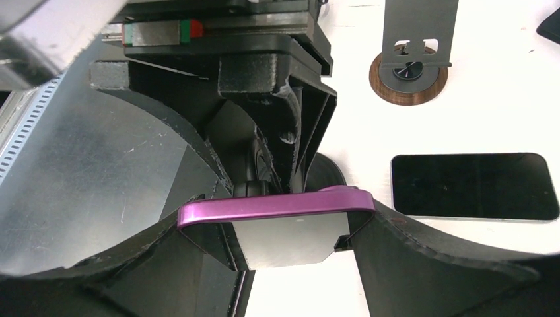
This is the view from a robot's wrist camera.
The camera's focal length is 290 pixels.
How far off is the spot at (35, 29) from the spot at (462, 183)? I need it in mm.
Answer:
345 millimetres.
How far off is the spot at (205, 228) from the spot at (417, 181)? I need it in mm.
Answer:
271 millimetres.
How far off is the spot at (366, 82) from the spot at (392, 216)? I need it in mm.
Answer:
311 millimetres.
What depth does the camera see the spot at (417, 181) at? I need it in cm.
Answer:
31.0 centimetres.
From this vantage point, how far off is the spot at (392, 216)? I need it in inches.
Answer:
4.2 inches.
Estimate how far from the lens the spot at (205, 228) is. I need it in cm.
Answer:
10.5 centimetres.
